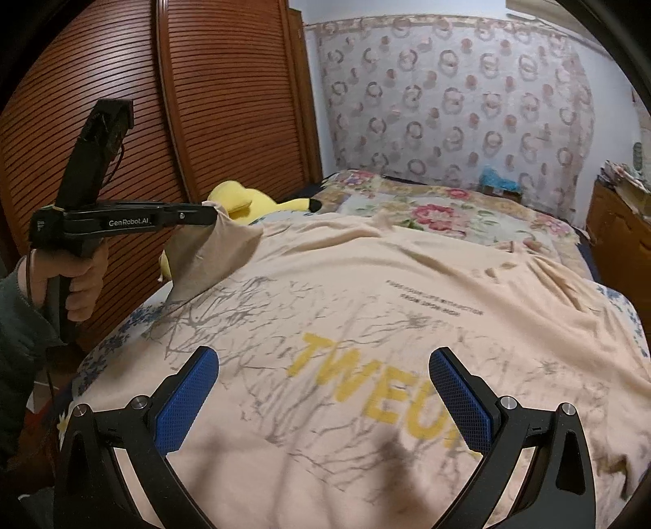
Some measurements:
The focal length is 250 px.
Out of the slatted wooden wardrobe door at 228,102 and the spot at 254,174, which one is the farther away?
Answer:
The spot at 254,174, it's more distant.
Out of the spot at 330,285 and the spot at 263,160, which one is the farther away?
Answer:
The spot at 263,160, it's more distant.
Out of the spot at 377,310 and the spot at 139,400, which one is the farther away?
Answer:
The spot at 377,310, it's more distant.
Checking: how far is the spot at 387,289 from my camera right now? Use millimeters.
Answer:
It's about 263 millimetres away.
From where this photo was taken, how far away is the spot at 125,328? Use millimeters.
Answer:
263 millimetres from the camera.
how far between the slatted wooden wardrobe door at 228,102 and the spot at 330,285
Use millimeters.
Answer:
Roughly 969 millimetres in a straight line.
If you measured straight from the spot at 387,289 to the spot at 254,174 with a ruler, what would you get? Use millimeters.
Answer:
Estimated: 990 millimetres.
